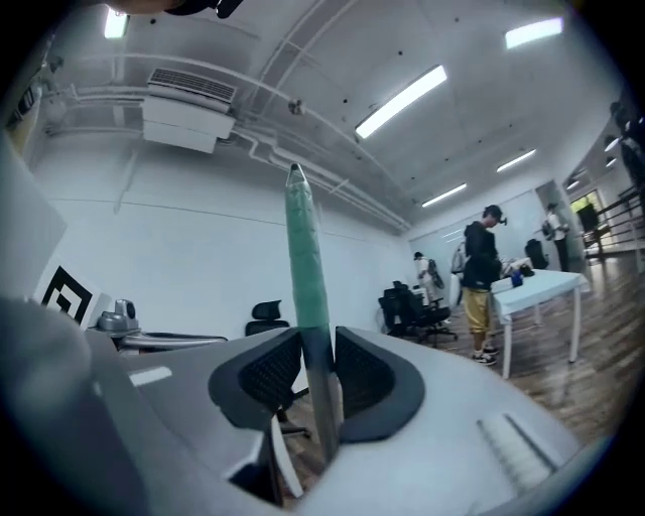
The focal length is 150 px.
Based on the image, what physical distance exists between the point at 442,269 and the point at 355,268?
10.350 ft

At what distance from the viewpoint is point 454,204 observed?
3528mm

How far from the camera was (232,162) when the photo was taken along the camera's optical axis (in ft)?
5.728

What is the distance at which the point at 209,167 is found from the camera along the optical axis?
1515 mm

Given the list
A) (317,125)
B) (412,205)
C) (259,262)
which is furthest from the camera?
(412,205)

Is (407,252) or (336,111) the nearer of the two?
(336,111)

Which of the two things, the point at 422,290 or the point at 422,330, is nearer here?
the point at 422,330

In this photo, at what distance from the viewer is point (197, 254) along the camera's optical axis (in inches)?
48.64

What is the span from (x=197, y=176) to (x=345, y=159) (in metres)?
2.526

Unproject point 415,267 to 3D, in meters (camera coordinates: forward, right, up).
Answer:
(4.388, 3.059, -0.447)

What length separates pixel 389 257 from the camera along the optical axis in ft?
12.829

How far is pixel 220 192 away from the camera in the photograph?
61.00 inches

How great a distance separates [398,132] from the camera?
2321 mm

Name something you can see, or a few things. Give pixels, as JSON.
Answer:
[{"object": "broom handle", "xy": [304, 263]}]

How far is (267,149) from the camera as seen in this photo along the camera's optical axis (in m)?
1.674

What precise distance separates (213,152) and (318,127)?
165.4 centimetres

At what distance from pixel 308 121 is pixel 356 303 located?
121.60 inches

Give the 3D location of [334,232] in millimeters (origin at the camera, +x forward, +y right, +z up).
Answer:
(2694, 258, 380)
